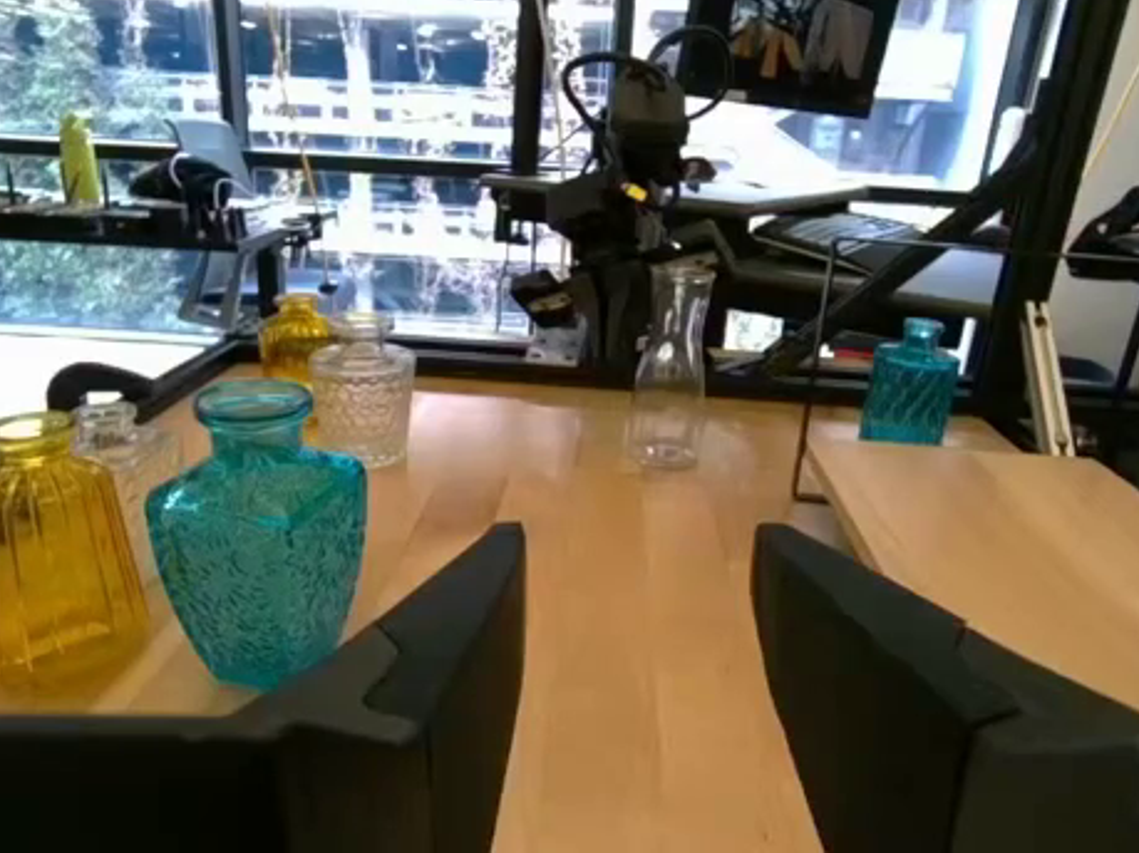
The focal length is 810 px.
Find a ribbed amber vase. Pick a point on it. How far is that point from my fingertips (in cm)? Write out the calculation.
Where the fingertips would meet: at (637, 555), depth ~ 11.0 cm
Ribbed amber vase: at (50, 569), depth ~ 32.9 cm
Forward = object depth - fingertip depth = 32.9 - 11.0 = 21.9 cm
Right of the fingertips ~ -22.2 cm
Down from the fingertips ~ 4.5 cm
Total distance = sqrt(forward**2 + right**2 + down**2) = sqrt(21.9**2 + (-22.2)**2 + 4.5**2) = 31.5 cm
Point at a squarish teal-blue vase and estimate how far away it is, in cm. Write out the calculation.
Position in the image: (254, 519)
Edges: (152, 534), (363, 534)
Apparent size = 363 - 152 = 211 px
Physical size ~ 8.4 cm
Distance from the camera = focal length * physical size / apparent size = 810 * 8.4 / 211 = 32.2 cm
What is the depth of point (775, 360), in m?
0.76
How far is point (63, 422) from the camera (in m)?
0.34
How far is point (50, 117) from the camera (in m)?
3.19
